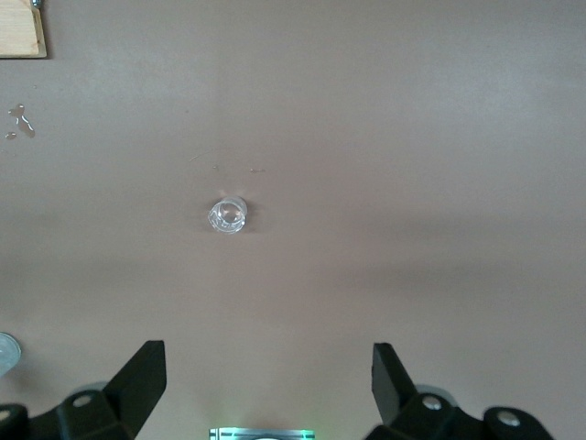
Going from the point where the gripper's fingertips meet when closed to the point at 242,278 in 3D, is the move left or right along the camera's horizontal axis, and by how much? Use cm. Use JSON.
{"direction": "left", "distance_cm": 7.7}

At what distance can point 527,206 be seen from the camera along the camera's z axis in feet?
1.855

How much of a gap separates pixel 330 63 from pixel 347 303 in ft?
1.249

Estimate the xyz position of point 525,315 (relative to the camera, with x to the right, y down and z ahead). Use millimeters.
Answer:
(402, 165, 615)

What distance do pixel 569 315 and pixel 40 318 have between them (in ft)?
3.006

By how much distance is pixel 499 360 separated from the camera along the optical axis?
63.6 centimetres

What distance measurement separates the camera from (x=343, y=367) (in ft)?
2.080

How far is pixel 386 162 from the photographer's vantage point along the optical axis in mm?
544

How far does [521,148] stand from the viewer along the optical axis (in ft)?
1.781

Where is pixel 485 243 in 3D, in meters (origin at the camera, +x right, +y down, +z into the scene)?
(0.313, 0.036, 0.580)

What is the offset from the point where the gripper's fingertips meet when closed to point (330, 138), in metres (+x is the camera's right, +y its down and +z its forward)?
(0.063, -0.184, 0.370)

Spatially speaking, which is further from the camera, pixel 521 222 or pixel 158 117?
pixel 521 222

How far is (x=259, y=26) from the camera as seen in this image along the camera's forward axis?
494mm

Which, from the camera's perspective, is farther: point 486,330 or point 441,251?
point 486,330

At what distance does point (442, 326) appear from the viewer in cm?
61.7

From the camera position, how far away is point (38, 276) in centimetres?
58.1

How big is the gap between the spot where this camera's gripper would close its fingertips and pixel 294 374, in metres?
0.519

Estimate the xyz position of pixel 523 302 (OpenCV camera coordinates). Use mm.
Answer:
(395, 139, 608)

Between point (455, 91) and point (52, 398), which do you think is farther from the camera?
point (52, 398)

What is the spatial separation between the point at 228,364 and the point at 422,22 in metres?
0.627

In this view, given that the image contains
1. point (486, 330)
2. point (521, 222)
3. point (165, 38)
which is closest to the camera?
point (165, 38)

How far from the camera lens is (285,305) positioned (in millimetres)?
601

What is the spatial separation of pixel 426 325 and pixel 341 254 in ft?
0.664

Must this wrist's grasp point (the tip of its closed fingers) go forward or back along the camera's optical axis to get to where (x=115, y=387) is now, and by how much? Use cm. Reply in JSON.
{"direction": "back", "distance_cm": 5.2}

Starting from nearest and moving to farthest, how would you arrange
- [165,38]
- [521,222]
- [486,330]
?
[165,38] < [521,222] < [486,330]

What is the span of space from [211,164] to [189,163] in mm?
33

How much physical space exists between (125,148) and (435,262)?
0.523 meters
